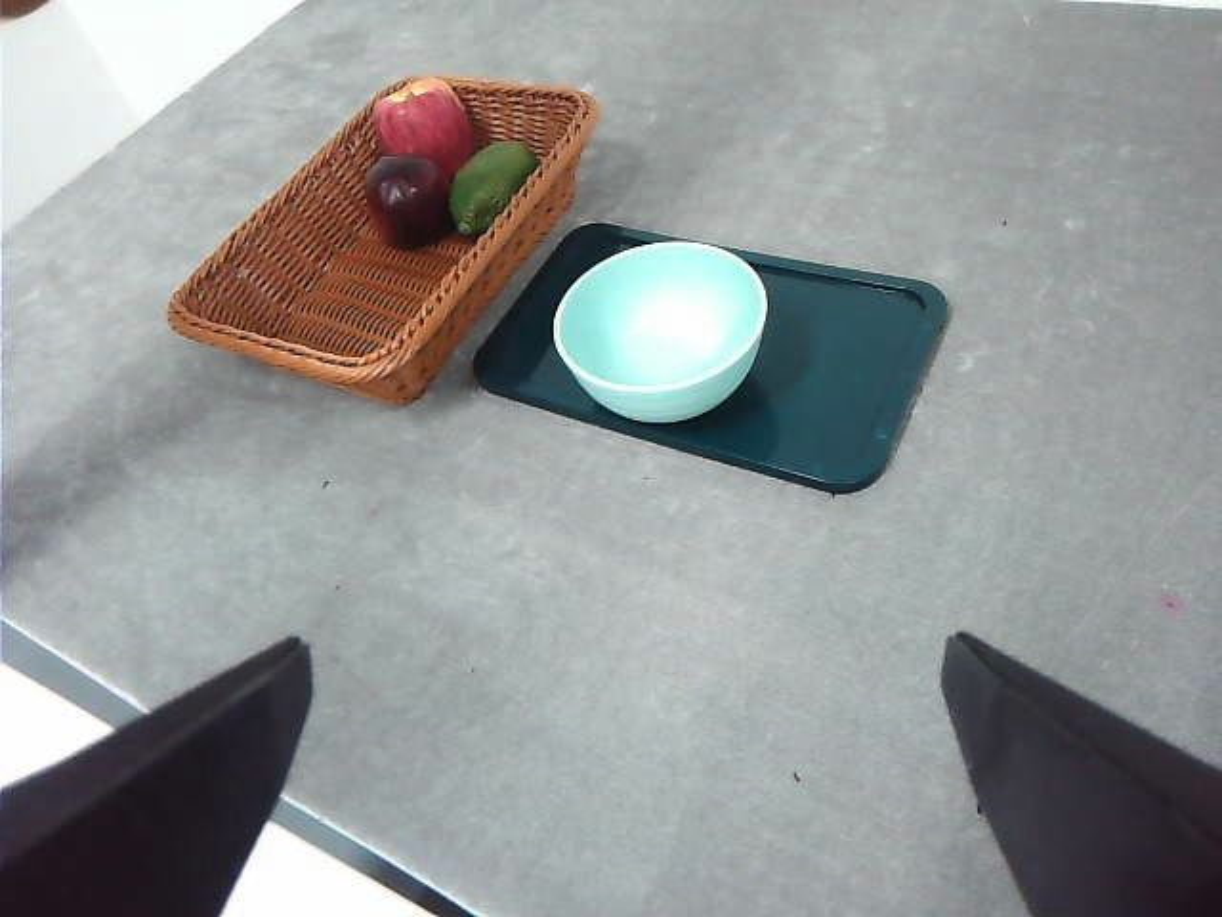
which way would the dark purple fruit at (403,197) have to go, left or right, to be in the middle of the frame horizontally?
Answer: right
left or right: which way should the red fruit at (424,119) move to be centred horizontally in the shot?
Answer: right
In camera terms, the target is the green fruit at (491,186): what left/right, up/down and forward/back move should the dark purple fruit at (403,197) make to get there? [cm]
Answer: 6.1 cm to the right, 0.6 cm up, 0.6 cm back
